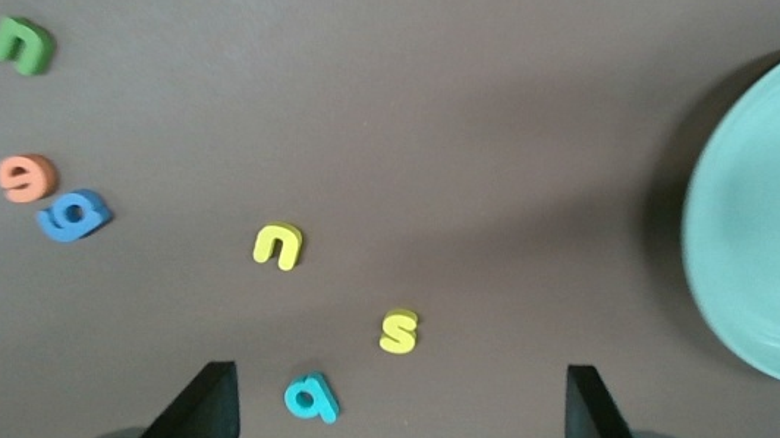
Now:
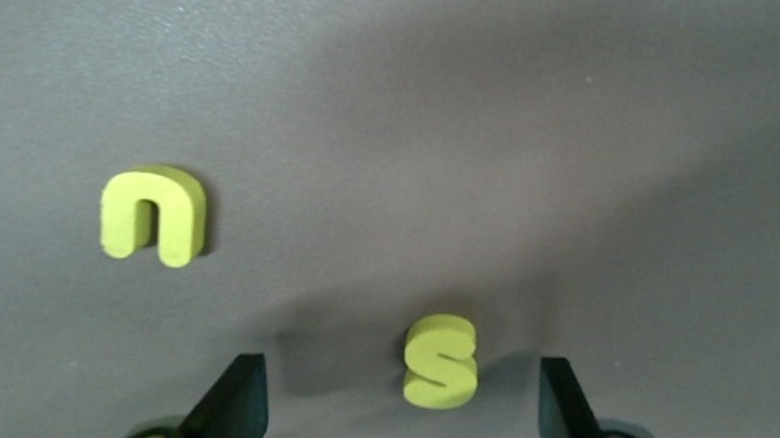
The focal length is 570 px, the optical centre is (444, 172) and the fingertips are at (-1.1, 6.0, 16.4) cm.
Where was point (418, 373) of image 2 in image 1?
[388, 335]
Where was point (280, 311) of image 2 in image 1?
[326, 295]
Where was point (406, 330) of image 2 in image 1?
[385, 313]
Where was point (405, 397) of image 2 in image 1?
[380, 345]
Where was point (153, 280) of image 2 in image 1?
[272, 274]
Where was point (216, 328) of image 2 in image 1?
[295, 300]
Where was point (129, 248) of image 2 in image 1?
[265, 258]
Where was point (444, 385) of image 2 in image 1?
[399, 342]
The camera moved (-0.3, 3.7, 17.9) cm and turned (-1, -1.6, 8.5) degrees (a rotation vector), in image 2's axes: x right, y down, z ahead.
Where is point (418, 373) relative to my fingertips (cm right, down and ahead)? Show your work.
Same point in image 1: (388, 335)
Lens distortion: small
Corrected for the turn = (388, 335) rotated by (1, 1.6, -8.5) degrees = (428, 329)
Shift in y = 329 - 373 = -44 px
Pixels from centre = 329 - 172 = 157 px
Depth = (focal length * move down - pixels from centre * move ahead) / shift = (570 * 3.7 - 157 * 17.9) / (-44) = (2109 - 2810.3) / (-44) = -701.3 / (-44) = 15.9 cm
Right of the camera = (x - centre x) * depth / focal length = (418 - 444) * 15.9 / 570 = -0.7 cm
Down from the camera = (y - centre y) * depth / focal length = (373 - 172) * 15.9 / 570 = 5.6 cm
From the fingertips = (right, down, depth) - fingertips = (-0.7, 5.6, 15.9) - (-1.1, 6.0, 16.4) = (0.4, -0.4, -0.5) cm
Is that point where the fingertips would close? yes
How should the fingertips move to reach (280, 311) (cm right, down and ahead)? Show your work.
Same point in image 1: (326, 295)
Lens distortion: small
Corrected for the turn = (326, 295) rotated by (1, 1.6, -8.5) degrees = (361, 299)
Shift in x = 361 - 280 = 81 px
Pixels from centre = 361 - 444 = -83 px
Depth = (focal length * move right - pixels from centre * move ahead) / shift = (570 * (-0.3) - (-83) * 17.9) / 81 = (-171 - (-1485.7)) / 81 = 1314.7 / 81 = 16.2 cm
Right of the camera = (x - centre x) * depth / focal length = (280 - 444) * 16.2 / 570 = -4.7 cm
Down from the camera = (y - centre y) * depth / focal length = (311 - 172) * 16.2 / 570 = 4.0 cm
From the fingertips = (right, down, depth) - fingertips = (-4.7, 4.0, 16.2) - (-1.1, 6.0, 16.4) = (-3.6, -2.0, -0.2) cm
Is that point where the fingertips would close? no
